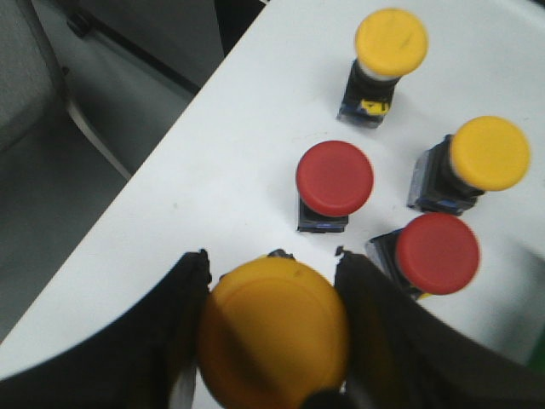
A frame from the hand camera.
check: width of the red button at pixel (334,169) < 22 mm? Return a boolean.
False
What depth would a depth sensor at the camera report for the red button at pixel (334,169)?
Depth: 203 mm.
The yellow button at pixel (489,146) and the red button at pixel (334,169): distance?
approx 77 mm
